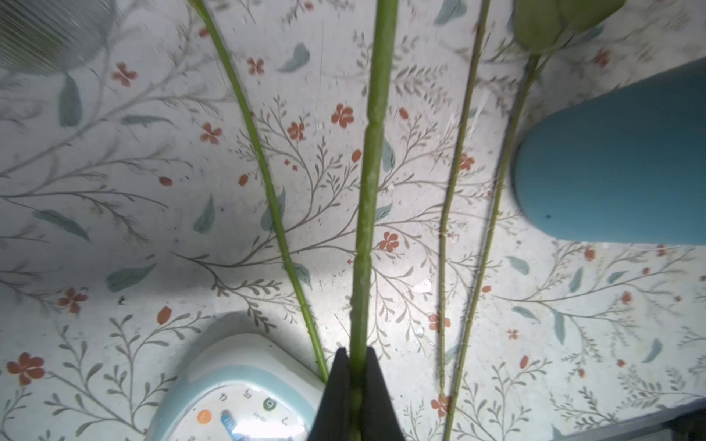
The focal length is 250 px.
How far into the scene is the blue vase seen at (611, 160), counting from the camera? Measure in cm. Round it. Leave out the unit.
14
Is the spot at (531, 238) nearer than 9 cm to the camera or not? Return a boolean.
false
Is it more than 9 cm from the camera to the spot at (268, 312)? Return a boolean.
true
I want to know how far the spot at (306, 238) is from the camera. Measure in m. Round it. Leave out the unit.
0.18
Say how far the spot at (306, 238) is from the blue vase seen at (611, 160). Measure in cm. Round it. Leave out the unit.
19
